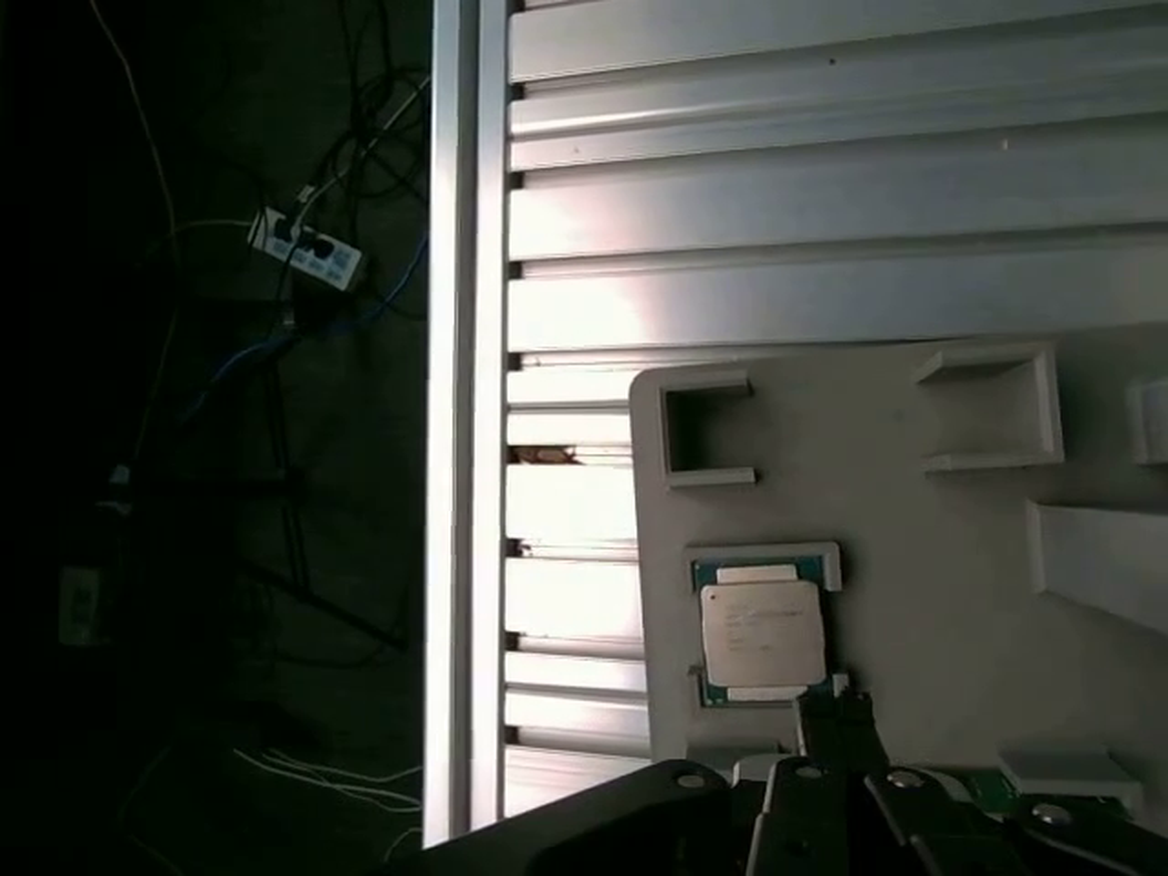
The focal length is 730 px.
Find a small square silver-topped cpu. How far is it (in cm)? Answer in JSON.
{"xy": [760, 628], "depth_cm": 26.1}
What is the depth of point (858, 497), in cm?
26.5
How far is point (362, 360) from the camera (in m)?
1.214
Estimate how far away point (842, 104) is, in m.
0.276
